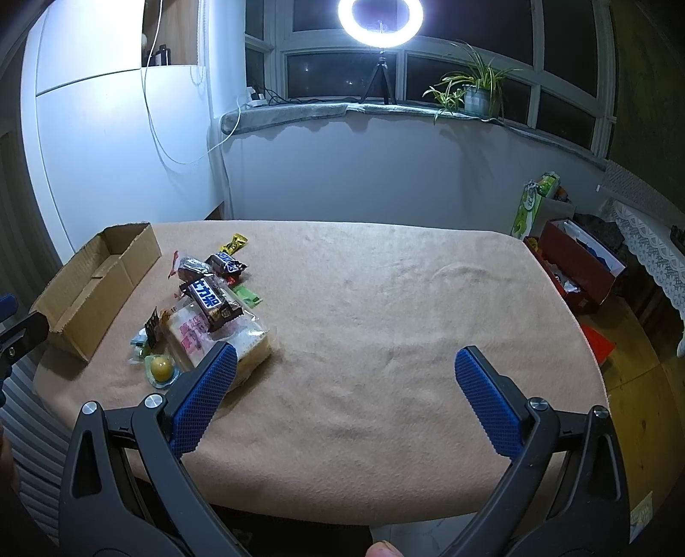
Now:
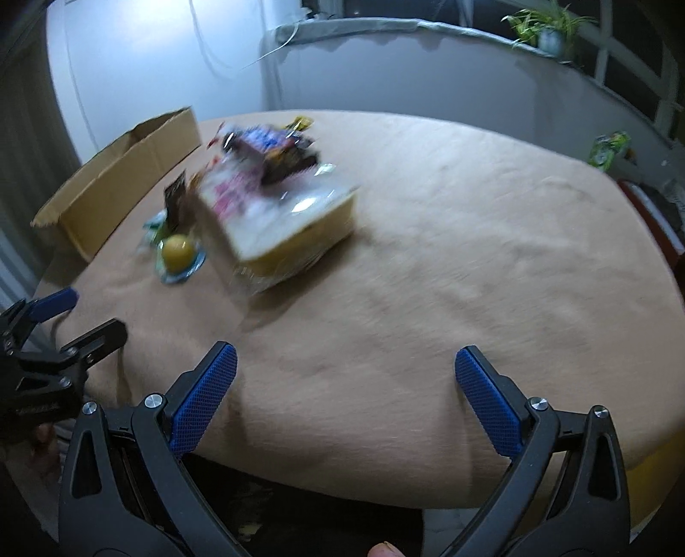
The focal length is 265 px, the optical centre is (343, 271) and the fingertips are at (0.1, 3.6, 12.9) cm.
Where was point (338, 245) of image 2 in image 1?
[261, 364]
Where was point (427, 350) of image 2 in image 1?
[313, 429]
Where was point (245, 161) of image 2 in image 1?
[197, 308]
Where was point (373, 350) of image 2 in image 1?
[282, 430]
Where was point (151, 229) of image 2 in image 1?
[137, 345]
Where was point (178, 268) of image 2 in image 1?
[163, 379]
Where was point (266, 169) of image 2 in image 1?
[210, 321]
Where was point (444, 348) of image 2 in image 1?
[323, 428]
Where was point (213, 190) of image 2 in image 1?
[179, 328]
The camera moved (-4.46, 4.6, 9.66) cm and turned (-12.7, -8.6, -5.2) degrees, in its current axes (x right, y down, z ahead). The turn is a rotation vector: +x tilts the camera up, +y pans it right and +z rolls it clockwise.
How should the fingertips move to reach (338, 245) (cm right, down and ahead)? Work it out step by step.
Match in image 1: (261, 364)
Lens distortion: too large to triangulate
Depth by eye ~ 16.9 cm
Right of the camera = (x - centre x) * depth / focal length = (338 - 343) * 16.9 / 265 = -0.3 cm
Down from the camera = (y - centre y) * depth / focal length = (245 - 271) * 16.9 / 265 = -1.7 cm
From the fingertips = (right, down, depth) - fingertips = (-0.3, -1.7, 16.9) - (0.1, 3.6, 12.9) = (-0.4, -5.3, 4.0) cm
Would closing now pinch that exact spot? no
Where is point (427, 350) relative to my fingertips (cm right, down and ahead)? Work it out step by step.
Match in image 1: (313, 429)
Lens distortion: too large to triangulate
Depth by eye ~ 12.2 cm
Right of the camera ~ 4.2 cm
Down from the camera ~ 3.9 cm
From the fingertips = (right, down, depth) - fingertips = (4.2, 3.9, 12.2) - (0.1, 3.6, 12.9) = (4.1, 0.3, -0.7) cm
Would closing now pinch that exact spot? maybe
